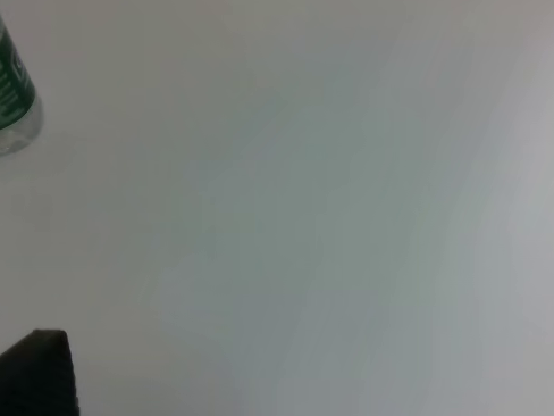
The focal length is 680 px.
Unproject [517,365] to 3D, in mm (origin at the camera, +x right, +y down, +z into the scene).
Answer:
(122, 80, 344)

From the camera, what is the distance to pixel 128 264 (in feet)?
1.221

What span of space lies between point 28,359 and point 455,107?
1.266 feet

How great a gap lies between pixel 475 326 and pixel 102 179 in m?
0.224

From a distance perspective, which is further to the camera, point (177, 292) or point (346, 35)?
point (346, 35)

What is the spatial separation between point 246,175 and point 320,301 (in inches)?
3.63

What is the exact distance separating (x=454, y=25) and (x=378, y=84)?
8.6cm

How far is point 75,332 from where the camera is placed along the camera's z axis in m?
0.350

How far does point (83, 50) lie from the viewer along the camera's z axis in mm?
461

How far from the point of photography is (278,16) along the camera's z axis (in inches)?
19.30

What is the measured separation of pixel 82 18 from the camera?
480 mm

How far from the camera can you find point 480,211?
1.312ft

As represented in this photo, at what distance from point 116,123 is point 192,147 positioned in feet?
0.163

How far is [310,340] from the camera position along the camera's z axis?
1.151 ft

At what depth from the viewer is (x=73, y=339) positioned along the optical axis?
34.8 cm

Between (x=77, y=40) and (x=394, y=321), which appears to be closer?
(x=394, y=321)

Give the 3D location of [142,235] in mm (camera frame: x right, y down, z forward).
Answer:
(-74, 15, 382)

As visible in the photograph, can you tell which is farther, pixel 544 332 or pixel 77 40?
pixel 77 40

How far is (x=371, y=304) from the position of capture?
36.4 cm

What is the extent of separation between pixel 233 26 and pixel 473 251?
0.751 ft

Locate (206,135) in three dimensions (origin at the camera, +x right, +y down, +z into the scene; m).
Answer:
(-0.044, -0.044, 0.424)
